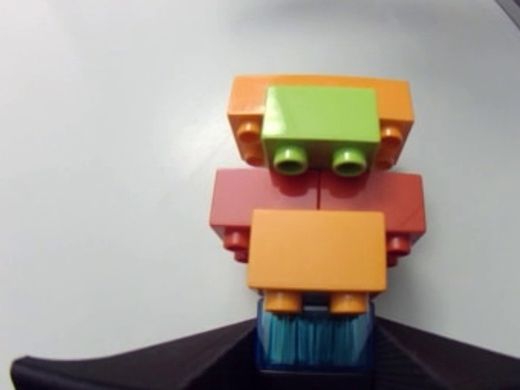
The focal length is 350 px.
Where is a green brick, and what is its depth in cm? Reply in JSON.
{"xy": [318, 118], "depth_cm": 9.7}
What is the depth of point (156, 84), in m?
0.172
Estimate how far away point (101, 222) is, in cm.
14.6
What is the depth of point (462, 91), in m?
0.173
